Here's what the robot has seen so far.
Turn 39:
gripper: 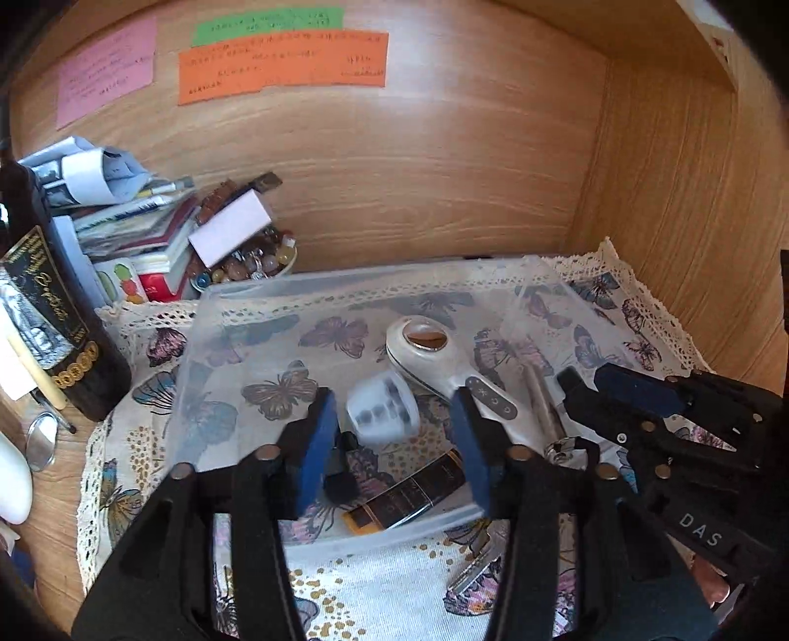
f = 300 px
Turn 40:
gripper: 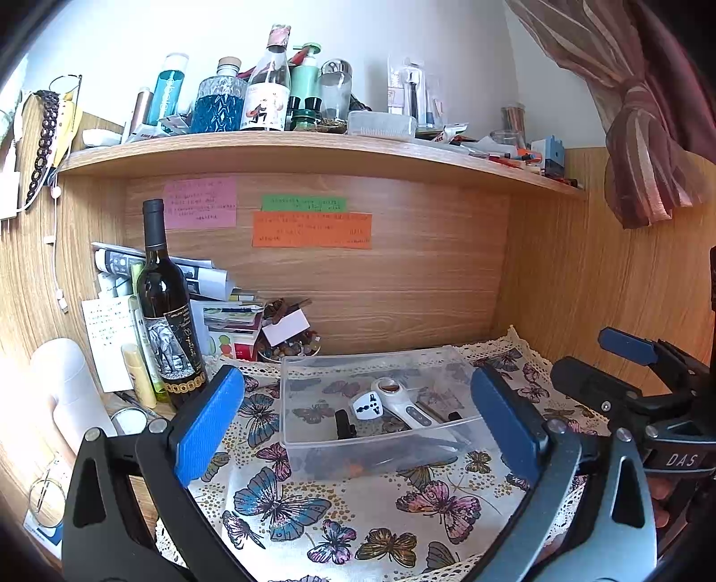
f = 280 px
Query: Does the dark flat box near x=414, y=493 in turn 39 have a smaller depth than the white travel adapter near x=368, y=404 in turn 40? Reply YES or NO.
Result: YES
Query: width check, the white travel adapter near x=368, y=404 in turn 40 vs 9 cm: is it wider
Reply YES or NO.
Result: NO
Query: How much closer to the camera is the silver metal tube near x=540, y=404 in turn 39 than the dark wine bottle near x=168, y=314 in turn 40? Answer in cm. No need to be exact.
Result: 6
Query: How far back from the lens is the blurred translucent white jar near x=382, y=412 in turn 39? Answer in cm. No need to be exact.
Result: 16
